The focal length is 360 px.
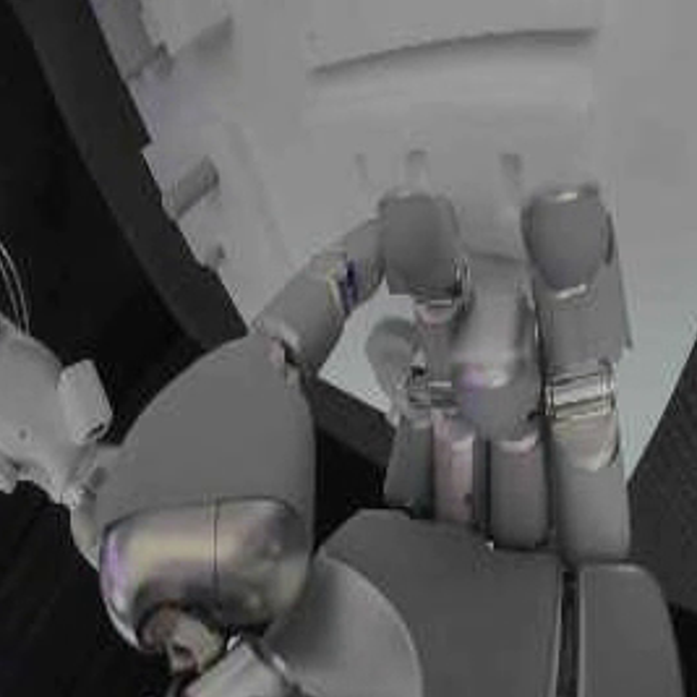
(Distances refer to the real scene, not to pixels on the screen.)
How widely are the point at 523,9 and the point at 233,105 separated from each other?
0.509ft

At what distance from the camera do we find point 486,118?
96 mm

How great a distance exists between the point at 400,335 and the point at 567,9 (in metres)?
0.145

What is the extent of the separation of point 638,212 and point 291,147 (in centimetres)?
15.2

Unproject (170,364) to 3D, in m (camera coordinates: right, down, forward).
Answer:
(-0.809, 0.067, 1.515)

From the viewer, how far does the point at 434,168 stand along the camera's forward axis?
11.8 cm

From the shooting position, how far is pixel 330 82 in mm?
128

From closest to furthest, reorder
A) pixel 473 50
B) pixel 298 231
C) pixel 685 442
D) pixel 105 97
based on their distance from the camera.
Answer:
pixel 473 50 < pixel 685 442 < pixel 298 231 < pixel 105 97

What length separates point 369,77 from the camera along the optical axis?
0.117 m

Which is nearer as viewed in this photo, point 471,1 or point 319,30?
point 471,1

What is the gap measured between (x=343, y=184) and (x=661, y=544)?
0.954 ft

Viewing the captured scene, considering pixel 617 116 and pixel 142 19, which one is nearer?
pixel 617 116

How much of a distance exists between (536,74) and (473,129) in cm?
2.5

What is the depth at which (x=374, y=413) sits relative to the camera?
34.2 cm

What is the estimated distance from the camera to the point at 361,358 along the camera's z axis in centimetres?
26.2

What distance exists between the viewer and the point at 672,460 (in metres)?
0.137

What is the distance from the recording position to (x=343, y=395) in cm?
36.5

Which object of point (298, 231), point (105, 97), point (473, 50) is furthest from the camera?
point (105, 97)

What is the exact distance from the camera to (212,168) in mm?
195

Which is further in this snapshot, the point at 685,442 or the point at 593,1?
the point at 685,442

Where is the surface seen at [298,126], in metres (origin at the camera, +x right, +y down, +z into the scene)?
(-0.024, -0.083, 0.153)

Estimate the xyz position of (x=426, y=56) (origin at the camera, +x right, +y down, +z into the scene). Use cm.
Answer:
(2.5, -7.8, 10.0)
